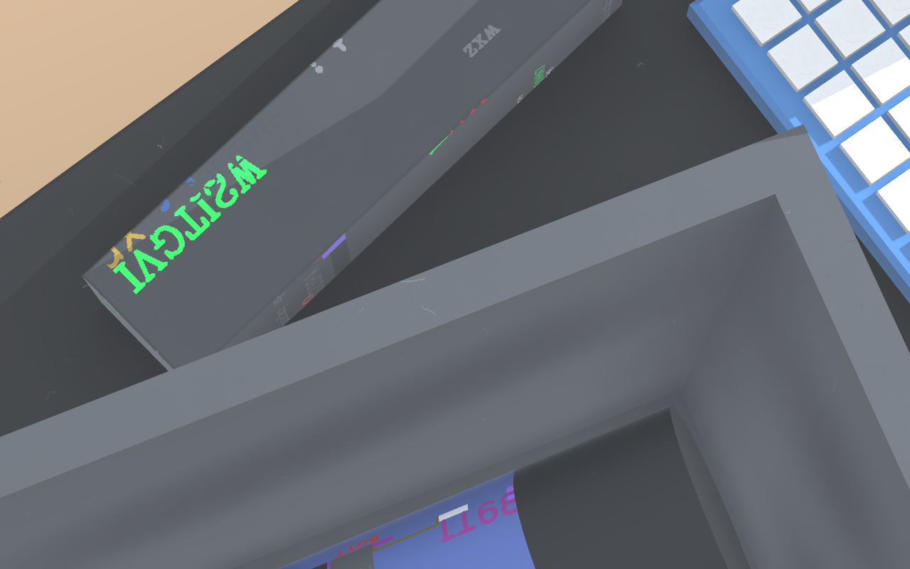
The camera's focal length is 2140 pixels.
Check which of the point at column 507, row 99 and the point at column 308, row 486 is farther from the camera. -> The point at column 507, row 99.
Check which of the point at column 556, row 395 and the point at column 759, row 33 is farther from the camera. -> The point at column 759, row 33.
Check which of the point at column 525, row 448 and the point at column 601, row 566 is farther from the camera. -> The point at column 525, row 448.
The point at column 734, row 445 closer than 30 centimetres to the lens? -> Nope.
